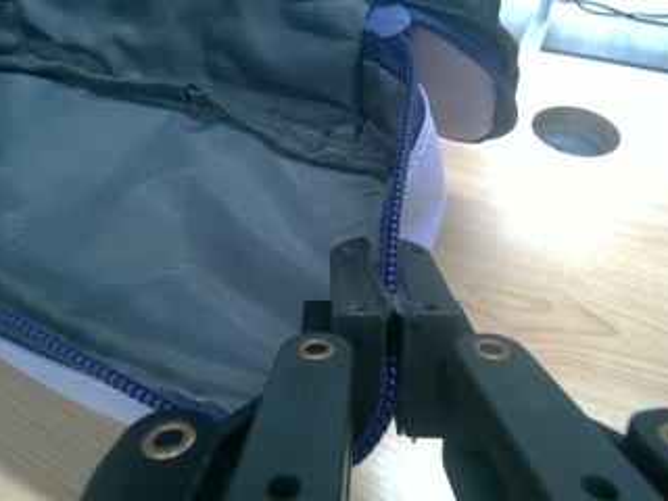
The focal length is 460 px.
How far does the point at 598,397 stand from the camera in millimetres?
167

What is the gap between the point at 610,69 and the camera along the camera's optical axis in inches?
11.96

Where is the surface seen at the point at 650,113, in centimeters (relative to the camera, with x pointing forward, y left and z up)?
(27.2, -19.2, 8.3)

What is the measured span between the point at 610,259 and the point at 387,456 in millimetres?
136

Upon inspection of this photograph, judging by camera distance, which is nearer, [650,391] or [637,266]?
[650,391]

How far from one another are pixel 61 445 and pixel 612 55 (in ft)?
1.282

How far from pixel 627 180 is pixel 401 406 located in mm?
222

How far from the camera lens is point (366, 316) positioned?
78 millimetres

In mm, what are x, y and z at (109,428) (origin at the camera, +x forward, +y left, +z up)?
(166, 82, -65)

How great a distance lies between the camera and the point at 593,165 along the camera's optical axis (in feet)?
0.804

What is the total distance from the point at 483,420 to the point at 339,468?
0.022 meters

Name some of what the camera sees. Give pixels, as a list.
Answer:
- pouch (124, 209)
- zipper (403, 157)

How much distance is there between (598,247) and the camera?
210 mm

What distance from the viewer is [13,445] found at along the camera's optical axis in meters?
0.163

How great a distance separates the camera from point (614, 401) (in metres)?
0.166

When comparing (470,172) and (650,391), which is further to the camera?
(470,172)

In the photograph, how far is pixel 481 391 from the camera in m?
0.062

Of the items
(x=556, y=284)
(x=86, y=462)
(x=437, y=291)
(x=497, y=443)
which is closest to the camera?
(x=497, y=443)
